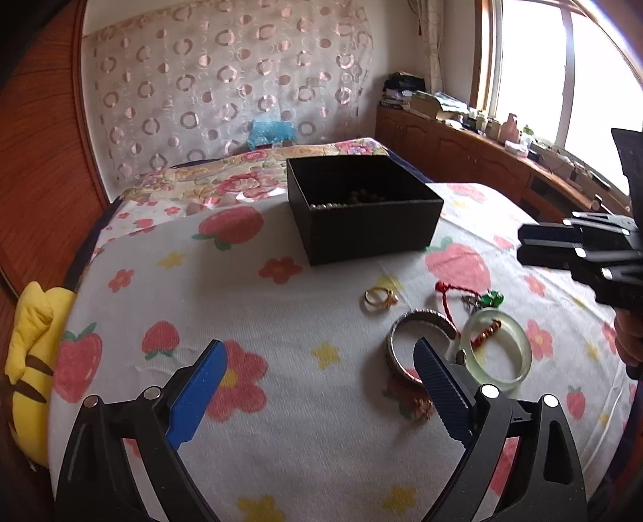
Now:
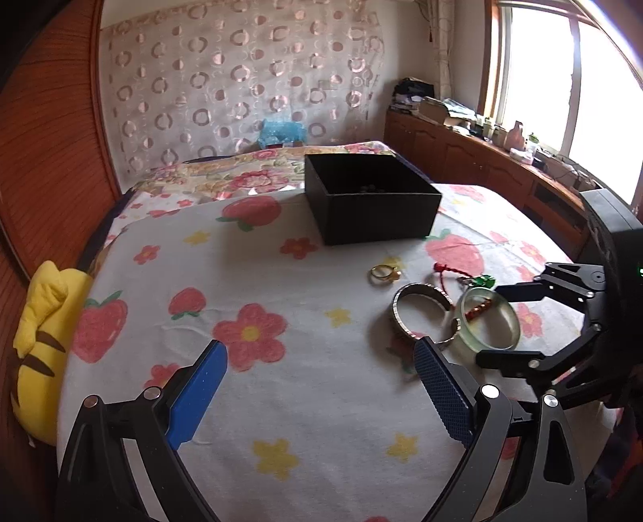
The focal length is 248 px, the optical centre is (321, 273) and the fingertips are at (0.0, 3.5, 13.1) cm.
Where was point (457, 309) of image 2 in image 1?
[463, 337]
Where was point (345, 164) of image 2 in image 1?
[333, 167]
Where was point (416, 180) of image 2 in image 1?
[413, 182]
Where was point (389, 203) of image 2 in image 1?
[381, 215]
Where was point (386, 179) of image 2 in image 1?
[379, 182]
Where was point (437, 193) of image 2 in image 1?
[438, 199]
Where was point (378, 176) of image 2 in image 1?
[370, 177]
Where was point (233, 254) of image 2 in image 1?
[209, 280]
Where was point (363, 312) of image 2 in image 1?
[355, 348]
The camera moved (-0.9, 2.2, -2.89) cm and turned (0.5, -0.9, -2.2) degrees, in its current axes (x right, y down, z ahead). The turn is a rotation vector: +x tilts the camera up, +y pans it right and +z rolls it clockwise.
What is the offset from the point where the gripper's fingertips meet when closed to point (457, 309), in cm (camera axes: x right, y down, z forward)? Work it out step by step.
Match in image 1: (463, 337)
Lens distortion: too large to triangulate
Depth by eye ≈ 17.8 cm
Right of the camera ≈ 11.1 cm
Down from the camera ≈ 3.0 cm
Offset = (right, down, depth) − fingertips = (11.1, 3.0, 17.8) − (0.0, 3.5, 13.1) = (11.1, -0.5, 4.7) cm
Between the fingers? no
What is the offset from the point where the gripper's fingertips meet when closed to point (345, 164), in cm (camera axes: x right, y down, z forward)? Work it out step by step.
Match in image 1: (333, 167)
Lens distortion: small
With the camera's turn undone = (333, 167) rotated by (-0.5, 0.9, 2.2) degrees = (341, 170)
Parallax in y = 170 − 164 = 6 px, too small to triangulate
Depth by eye ≈ 30.2 cm
Right of the camera ≈ 3.2 cm
Down from the camera ≈ -14.2 cm
Offset = (right, down, depth) − fingertips = (3.2, -14.2, 30.2) − (0.0, 3.5, 13.1) = (3.2, -17.7, 17.1) cm
Between the fingers? no
